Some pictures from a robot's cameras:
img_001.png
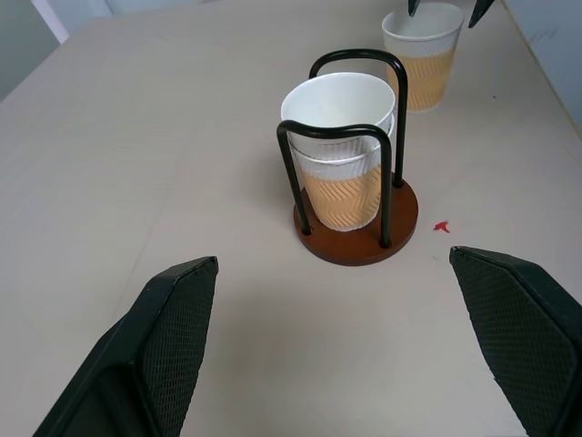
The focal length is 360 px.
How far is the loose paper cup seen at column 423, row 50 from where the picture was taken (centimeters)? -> 31.1 cm
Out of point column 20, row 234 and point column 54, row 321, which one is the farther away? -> Point column 20, row 234
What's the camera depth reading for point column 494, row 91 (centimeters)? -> 36.3 cm
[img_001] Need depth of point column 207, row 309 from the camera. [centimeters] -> 9.6 cm
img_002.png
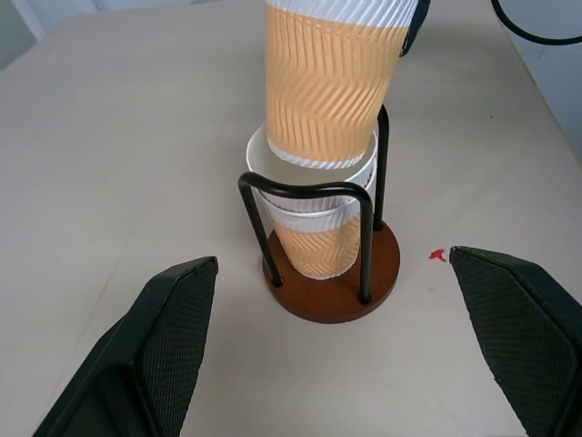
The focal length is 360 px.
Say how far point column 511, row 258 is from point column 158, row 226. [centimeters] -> 28.7 cm
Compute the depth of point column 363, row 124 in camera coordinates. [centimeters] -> 16.0 cm
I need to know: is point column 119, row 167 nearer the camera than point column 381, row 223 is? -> No
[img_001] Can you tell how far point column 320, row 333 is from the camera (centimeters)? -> 25.0 cm
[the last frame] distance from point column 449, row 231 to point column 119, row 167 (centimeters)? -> 32.2 cm
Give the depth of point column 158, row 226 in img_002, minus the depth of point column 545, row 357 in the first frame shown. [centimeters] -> 25.0 cm
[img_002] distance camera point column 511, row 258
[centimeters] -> 8.4 cm
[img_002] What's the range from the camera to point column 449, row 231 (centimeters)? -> 27.6 cm
